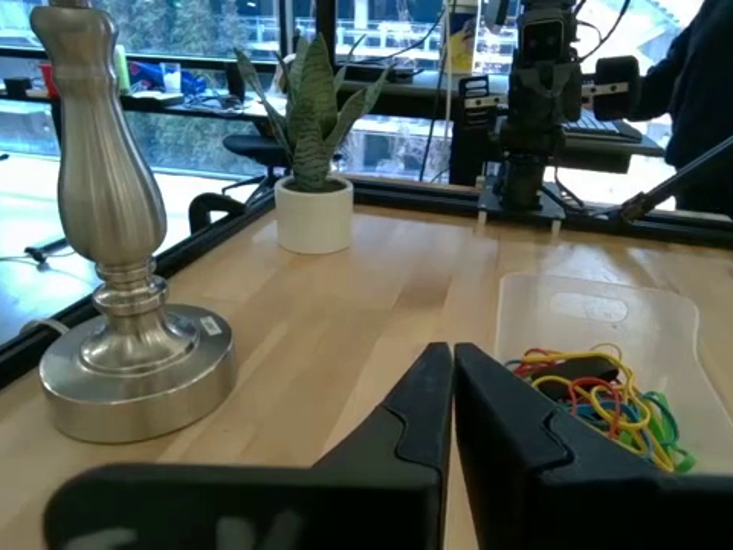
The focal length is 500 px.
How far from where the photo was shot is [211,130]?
8.704 ft

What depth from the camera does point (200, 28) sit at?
2.485 metres

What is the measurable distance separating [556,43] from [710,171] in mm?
317

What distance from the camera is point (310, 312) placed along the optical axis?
476 millimetres

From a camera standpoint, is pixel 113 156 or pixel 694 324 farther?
pixel 694 324

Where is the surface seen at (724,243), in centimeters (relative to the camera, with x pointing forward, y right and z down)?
(66.7, 50.5, -4.4)

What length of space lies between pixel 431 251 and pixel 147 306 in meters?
0.370

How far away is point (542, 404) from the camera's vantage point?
2.94 inches

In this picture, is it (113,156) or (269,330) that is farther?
(269,330)

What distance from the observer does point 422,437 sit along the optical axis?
0.065 meters

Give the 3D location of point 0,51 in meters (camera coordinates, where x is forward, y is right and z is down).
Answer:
(3.002, -2.145, -1.314)

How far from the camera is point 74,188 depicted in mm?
290

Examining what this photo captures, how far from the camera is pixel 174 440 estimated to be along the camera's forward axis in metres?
0.321

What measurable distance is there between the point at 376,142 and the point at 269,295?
1.936m

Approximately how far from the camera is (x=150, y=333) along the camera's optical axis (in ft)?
1.118

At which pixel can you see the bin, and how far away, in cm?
(600, 381), 31.9 cm

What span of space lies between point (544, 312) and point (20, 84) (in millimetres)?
3335

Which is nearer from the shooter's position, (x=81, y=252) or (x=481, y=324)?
(x=81, y=252)
